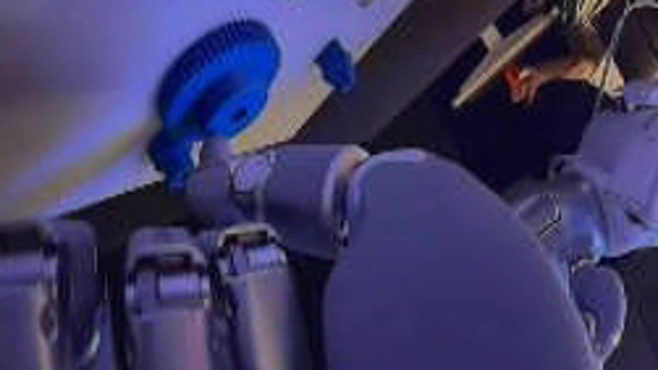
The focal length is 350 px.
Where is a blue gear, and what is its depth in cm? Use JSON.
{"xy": [224, 82], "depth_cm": 14.4}
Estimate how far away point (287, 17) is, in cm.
16.0
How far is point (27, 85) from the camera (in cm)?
8.5
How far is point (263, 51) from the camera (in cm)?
14.7
